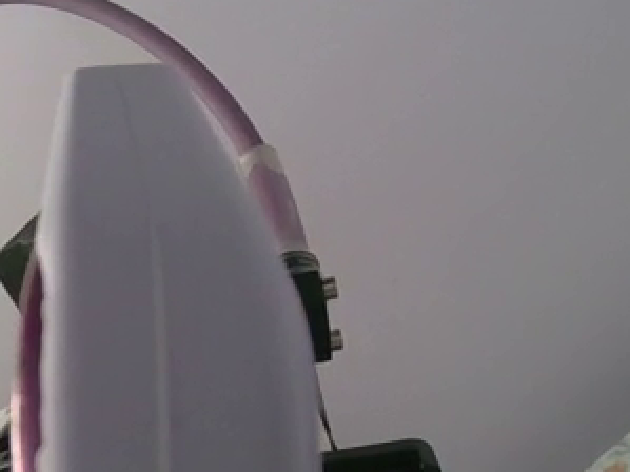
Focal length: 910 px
From the viewpoint of this photo, point column 112, row 361 is 6.7 cm away.
The distance from the camera to point column 479, row 209 is 83.5 cm.
Of point column 123, row 289 and point column 13, row 125, the camera is farther from point column 13, row 125.
When point column 369, row 125 and point column 264, row 451 are compared by distance to the camera, the closer is point column 264, row 451.
The image puts point column 578, row 241 at a depth of 85.5 cm.
